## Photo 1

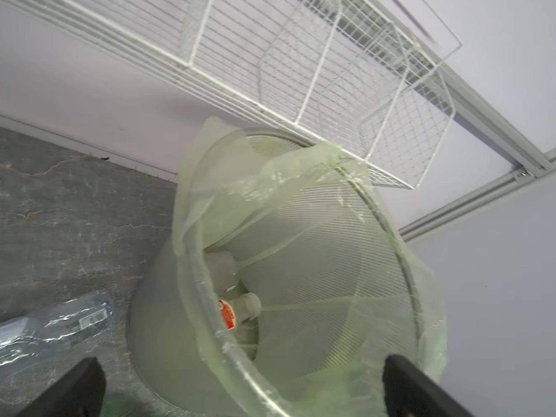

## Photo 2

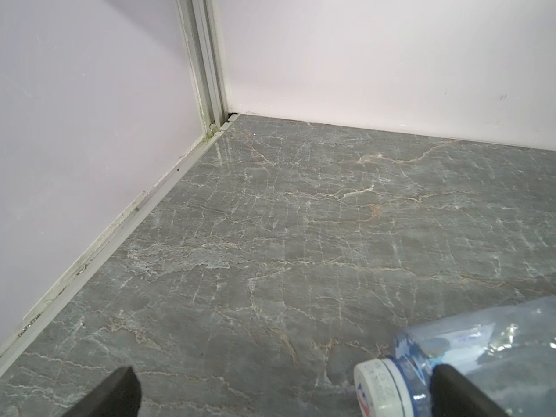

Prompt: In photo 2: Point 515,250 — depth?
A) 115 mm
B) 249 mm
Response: B

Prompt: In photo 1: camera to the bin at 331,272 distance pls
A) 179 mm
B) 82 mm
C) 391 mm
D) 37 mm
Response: C

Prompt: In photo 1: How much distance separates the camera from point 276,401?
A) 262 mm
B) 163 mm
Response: B

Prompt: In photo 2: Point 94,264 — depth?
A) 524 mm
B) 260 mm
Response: B

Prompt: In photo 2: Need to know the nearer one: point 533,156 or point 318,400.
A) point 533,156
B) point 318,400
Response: B

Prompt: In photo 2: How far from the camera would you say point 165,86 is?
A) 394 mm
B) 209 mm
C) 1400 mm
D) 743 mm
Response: A

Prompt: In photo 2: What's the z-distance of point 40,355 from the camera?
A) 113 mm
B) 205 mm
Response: B

